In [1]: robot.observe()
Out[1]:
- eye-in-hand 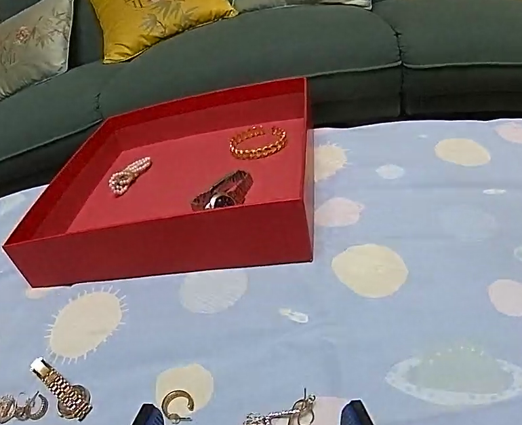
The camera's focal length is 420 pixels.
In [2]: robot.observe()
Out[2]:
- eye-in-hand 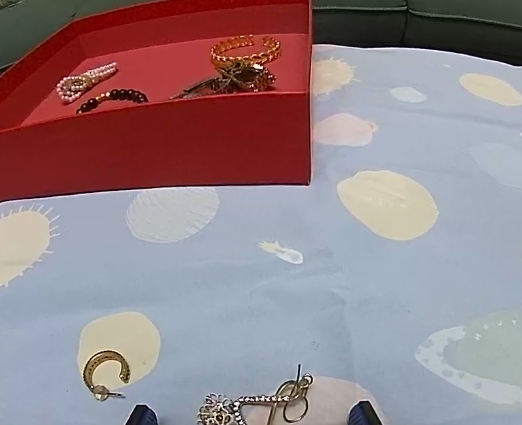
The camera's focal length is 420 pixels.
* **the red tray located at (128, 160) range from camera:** 20.0 cm
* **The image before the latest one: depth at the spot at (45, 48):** 121.2 cm
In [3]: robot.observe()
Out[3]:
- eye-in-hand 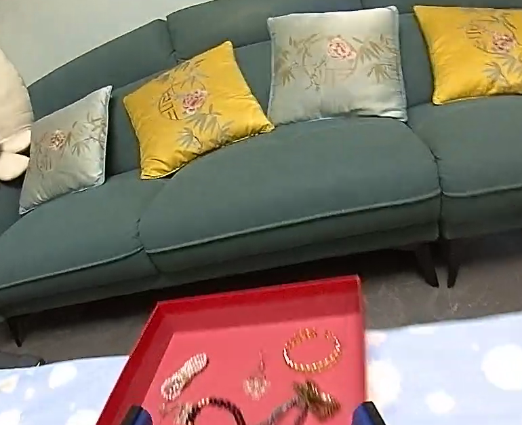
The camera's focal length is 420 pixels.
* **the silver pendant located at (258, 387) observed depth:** 38.0 cm
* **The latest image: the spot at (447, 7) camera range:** 116.7 cm
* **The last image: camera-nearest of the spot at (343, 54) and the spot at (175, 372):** the spot at (175, 372)
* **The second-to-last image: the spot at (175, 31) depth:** 37.9 cm
